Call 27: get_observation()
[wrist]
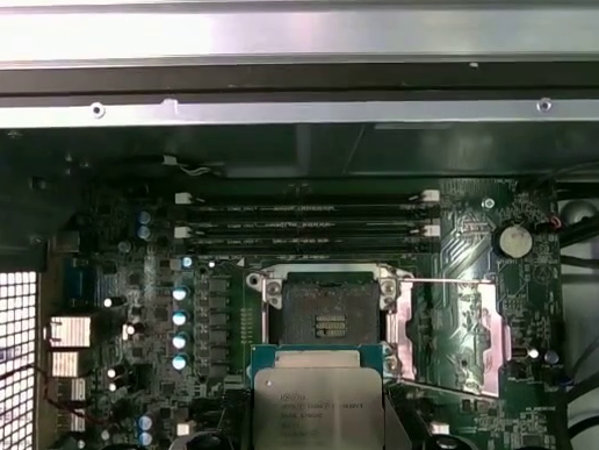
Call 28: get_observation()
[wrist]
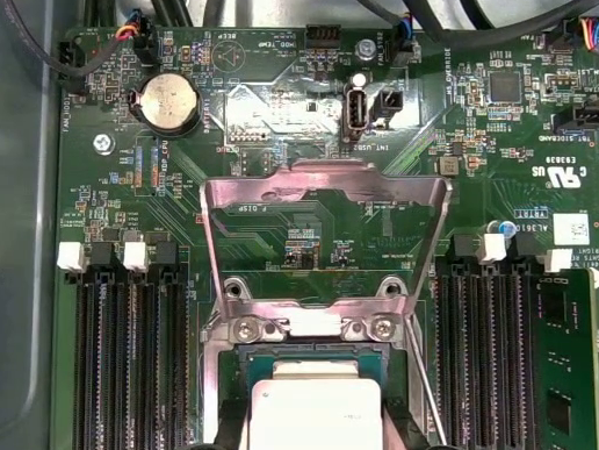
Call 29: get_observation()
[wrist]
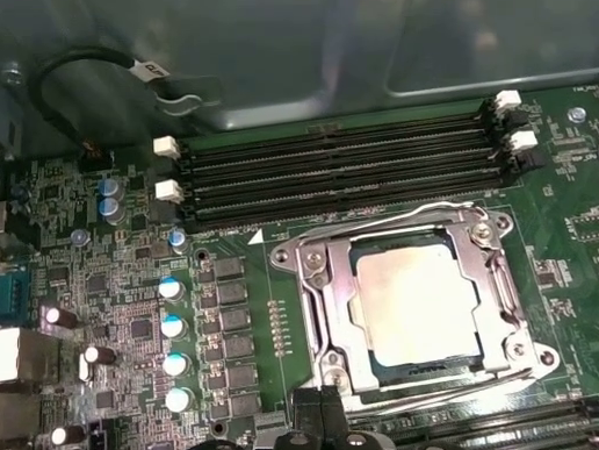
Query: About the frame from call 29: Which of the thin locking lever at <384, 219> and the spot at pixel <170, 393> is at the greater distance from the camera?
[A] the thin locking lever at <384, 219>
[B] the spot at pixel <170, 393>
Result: A
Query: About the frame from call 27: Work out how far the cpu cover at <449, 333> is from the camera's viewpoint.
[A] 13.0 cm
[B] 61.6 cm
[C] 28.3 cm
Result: C
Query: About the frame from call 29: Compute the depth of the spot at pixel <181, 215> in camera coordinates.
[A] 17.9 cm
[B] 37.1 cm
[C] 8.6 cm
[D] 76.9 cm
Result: A
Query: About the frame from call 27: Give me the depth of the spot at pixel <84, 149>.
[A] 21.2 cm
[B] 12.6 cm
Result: A
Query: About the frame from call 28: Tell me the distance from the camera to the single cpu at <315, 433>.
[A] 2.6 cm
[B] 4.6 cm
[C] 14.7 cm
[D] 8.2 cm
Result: C
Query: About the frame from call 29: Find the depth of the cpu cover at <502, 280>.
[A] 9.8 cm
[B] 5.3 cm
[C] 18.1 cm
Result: C
